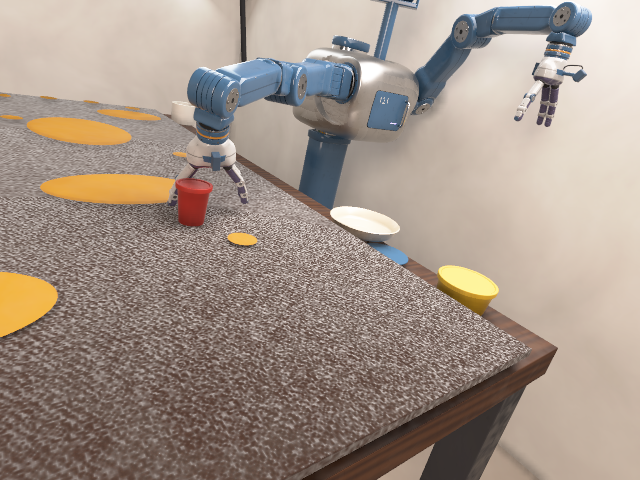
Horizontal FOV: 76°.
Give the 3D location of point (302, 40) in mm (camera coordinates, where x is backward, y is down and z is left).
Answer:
(-2196, -1066, 94)

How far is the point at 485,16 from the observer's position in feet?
3.850

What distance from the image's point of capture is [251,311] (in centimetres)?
57.3

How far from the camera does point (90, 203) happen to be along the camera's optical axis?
79.8 cm

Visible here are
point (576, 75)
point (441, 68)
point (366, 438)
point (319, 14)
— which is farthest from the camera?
point (319, 14)

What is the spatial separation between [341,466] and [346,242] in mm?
516

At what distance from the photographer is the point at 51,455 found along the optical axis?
1.085 feet

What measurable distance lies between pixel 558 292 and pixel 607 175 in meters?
0.375

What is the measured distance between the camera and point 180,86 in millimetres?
2600

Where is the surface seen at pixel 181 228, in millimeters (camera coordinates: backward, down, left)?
(-777, -22, 262)

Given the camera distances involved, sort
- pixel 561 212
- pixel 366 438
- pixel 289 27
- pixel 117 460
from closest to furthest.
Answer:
pixel 117 460, pixel 366 438, pixel 561 212, pixel 289 27

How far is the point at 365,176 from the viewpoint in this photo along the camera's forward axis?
1.909 meters

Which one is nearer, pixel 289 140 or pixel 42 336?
pixel 42 336

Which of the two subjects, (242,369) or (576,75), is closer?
(242,369)

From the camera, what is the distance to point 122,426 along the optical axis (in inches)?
14.47

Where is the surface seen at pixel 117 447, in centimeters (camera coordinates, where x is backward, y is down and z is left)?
(-34.8, 17.6, 17.2)

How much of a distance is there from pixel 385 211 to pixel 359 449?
1453mm

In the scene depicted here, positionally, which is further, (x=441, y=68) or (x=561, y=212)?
(x=441, y=68)

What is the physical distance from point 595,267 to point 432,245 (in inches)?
22.52

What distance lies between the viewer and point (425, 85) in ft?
4.711

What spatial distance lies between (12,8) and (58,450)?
8.075 ft

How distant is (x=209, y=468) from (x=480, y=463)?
63.9 cm

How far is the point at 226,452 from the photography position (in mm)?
365
